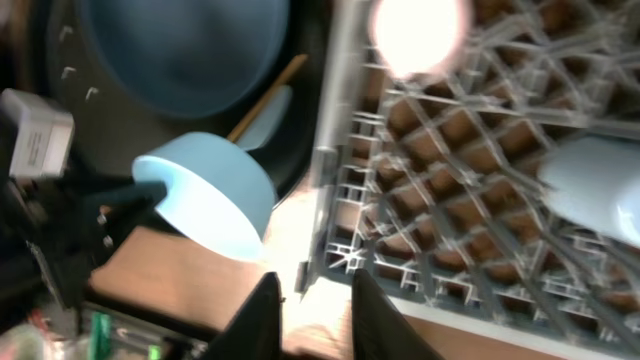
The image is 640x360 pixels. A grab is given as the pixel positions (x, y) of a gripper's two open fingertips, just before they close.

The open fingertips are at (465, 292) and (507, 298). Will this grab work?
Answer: Yes

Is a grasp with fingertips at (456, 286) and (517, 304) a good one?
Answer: Yes

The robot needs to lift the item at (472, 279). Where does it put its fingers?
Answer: [[460, 274], [513, 313]]

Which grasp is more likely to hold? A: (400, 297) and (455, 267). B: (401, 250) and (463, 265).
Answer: A

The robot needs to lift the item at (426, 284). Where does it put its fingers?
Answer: [[396, 274], [457, 288]]

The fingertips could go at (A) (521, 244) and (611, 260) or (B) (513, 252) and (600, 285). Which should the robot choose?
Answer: A

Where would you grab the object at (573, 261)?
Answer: [[557, 261], [575, 235]]

